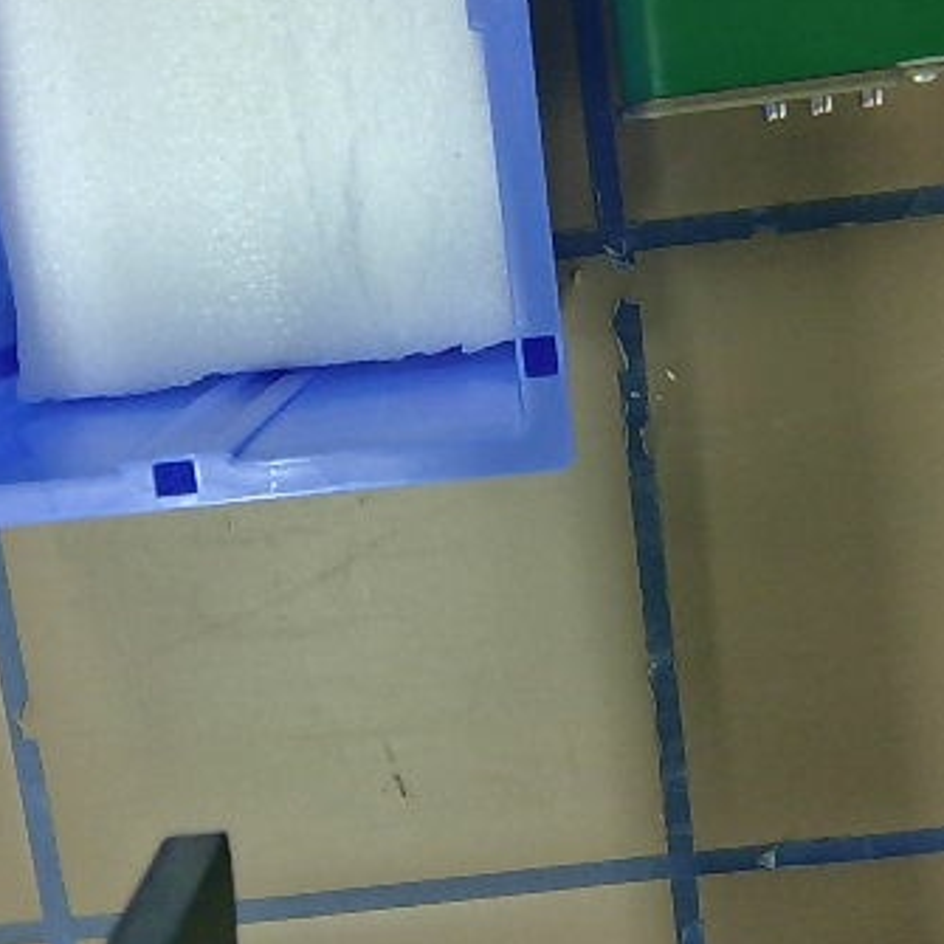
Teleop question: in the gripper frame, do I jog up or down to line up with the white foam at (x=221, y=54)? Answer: Up
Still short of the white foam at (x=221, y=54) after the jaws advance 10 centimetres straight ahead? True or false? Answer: True
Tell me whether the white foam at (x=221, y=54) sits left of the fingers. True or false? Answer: True
